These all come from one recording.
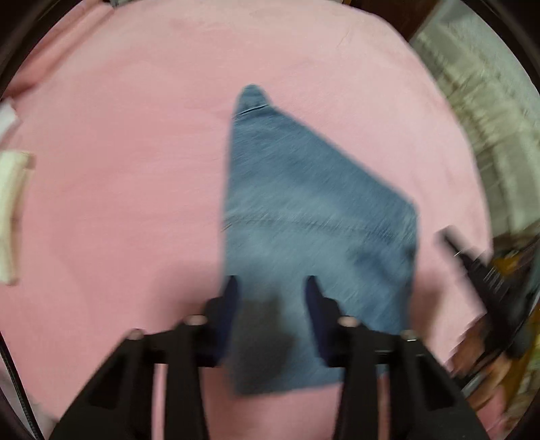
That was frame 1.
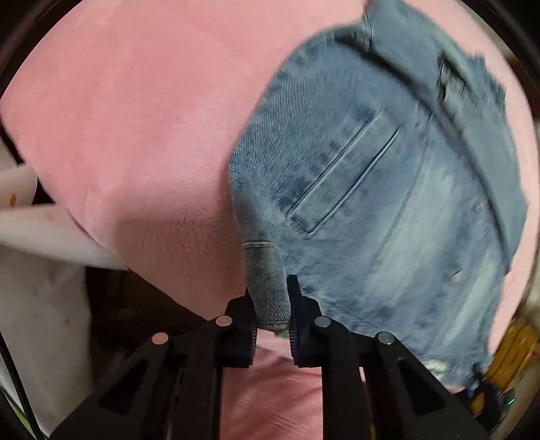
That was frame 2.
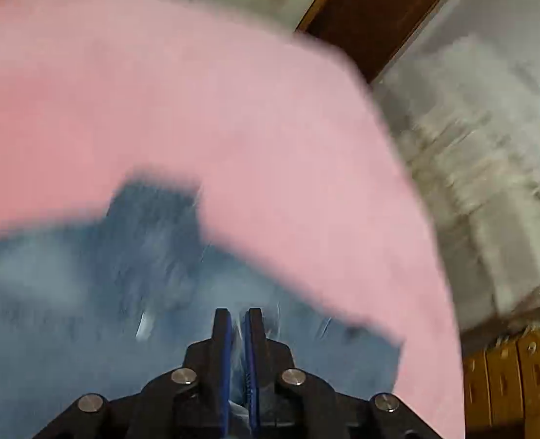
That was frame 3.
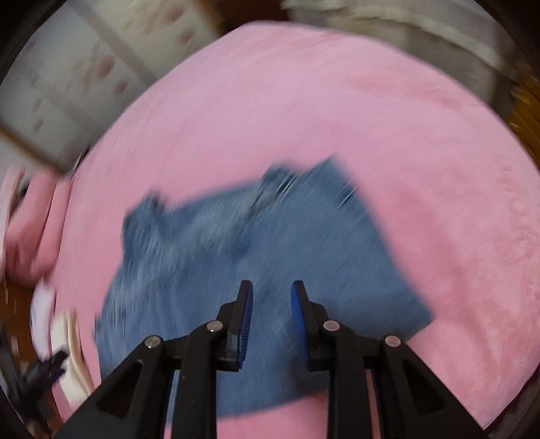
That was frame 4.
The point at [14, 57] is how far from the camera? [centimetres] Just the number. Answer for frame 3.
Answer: 38.5
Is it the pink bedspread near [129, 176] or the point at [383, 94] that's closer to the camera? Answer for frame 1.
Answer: pink bedspread near [129, 176]
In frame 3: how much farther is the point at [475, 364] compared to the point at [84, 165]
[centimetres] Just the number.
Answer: 72.1
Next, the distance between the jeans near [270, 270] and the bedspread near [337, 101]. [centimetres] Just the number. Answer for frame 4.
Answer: 27.1
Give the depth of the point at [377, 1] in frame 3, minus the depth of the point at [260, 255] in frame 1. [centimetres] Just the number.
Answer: 167.6
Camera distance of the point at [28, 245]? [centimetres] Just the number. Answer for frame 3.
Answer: 25.9
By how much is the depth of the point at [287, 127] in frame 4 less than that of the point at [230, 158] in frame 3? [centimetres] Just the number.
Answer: 21.8
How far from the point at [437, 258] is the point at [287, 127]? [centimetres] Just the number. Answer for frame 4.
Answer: 25.8
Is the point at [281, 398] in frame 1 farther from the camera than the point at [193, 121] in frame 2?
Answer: Yes
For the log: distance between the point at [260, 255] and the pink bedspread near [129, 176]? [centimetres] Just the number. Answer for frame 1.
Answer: 22.2
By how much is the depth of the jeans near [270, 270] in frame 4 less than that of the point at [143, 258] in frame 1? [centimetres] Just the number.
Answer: 3.8
